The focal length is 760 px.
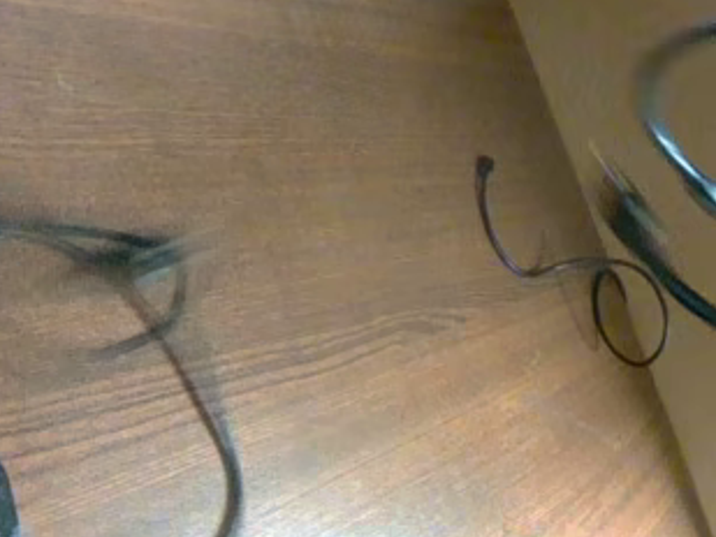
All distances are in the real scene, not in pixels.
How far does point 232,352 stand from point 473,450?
10.10 inches

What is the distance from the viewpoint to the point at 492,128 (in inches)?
33.77

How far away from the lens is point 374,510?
543 mm

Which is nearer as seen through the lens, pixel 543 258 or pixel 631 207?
pixel 543 258

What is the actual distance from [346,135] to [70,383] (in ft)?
1.094

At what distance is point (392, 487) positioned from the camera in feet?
1.848

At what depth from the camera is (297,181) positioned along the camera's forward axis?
0.593 m

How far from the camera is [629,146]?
952 mm

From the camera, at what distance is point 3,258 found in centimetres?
40.9

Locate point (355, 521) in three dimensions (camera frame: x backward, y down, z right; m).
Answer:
(-0.529, 0.175, -0.001)

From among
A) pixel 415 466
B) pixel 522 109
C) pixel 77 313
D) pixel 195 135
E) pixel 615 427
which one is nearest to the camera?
pixel 77 313

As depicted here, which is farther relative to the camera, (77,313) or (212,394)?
(212,394)

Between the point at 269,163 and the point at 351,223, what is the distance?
0.291 ft

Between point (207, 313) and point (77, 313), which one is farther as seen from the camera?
point (207, 313)

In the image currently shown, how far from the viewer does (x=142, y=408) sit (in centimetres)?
44.0

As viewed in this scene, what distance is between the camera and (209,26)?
0.576 meters

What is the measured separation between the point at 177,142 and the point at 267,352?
15.7cm

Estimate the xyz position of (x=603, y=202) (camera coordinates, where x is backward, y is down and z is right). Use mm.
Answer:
(-982, -88, 327)

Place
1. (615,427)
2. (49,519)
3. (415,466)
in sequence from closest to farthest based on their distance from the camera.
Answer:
(49,519), (415,466), (615,427)

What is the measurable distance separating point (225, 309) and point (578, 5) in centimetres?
71.0

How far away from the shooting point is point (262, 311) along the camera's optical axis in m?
0.527

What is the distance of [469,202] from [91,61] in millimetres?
408

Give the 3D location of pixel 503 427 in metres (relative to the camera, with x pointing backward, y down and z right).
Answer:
(-0.691, 0.145, 0.135)
